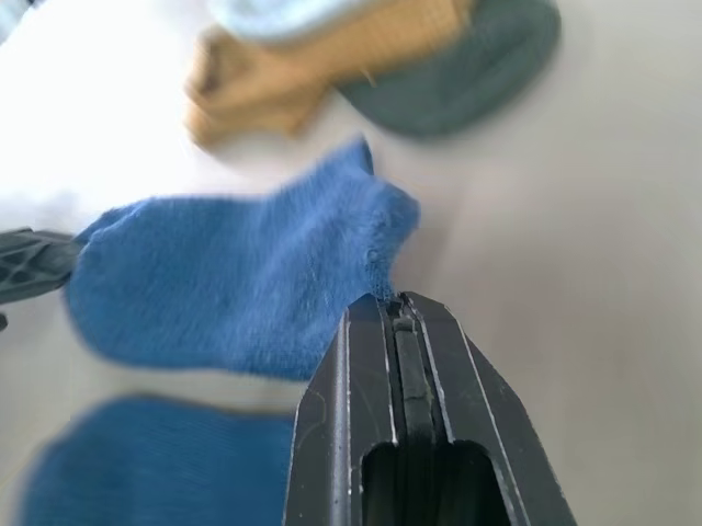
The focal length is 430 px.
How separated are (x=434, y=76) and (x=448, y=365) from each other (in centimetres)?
15.2

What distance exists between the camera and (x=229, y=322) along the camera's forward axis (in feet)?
0.505

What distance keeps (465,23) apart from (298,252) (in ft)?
0.415

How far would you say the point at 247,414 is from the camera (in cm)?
15.0

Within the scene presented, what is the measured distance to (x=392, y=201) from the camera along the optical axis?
10.9 cm

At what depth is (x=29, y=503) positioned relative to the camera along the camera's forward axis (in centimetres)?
16.6

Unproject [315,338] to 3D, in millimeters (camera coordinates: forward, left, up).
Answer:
(117, 8, -20)

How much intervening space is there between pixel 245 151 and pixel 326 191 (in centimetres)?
11.1

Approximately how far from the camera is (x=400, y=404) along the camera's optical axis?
0.203 feet

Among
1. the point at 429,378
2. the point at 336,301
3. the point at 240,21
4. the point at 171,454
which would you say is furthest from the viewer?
the point at 240,21

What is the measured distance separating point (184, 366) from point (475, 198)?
0.402 ft

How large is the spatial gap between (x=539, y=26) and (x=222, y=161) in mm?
164

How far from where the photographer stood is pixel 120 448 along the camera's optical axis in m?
0.170

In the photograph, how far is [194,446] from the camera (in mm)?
159

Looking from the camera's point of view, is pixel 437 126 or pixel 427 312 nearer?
pixel 427 312

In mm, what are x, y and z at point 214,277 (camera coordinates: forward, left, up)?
(166, 50, -6)

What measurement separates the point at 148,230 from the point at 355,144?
0.089 m

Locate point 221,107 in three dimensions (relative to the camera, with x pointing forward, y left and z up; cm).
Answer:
(22.8, 6.5, 8.2)

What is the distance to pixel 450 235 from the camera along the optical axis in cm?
15.2

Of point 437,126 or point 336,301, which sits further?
point 437,126

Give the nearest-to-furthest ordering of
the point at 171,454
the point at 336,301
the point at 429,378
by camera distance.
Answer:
the point at 429,378, the point at 336,301, the point at 171,454

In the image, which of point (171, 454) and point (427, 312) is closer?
point (427, 312)

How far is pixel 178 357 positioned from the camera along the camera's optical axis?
0.524ft
